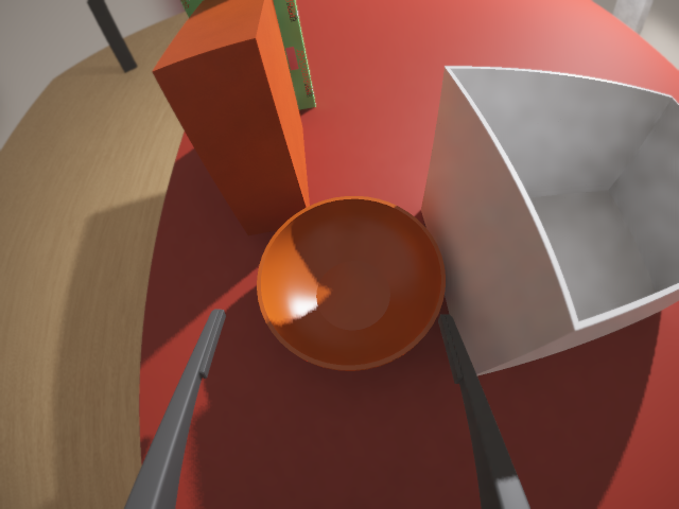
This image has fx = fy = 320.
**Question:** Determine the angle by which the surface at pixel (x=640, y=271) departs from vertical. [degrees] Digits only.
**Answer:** 90

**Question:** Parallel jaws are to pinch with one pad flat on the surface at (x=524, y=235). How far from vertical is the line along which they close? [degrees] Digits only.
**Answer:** 90

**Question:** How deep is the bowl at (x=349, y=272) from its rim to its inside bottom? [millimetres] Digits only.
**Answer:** 31

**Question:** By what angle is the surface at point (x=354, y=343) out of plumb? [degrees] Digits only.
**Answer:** 59

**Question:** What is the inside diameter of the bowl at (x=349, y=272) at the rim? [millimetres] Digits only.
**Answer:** 92

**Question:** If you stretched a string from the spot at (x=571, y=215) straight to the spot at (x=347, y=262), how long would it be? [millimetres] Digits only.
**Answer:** 175

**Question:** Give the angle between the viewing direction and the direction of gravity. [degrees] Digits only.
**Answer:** 28

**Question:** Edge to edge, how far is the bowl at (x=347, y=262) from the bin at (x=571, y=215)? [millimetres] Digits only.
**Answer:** 6

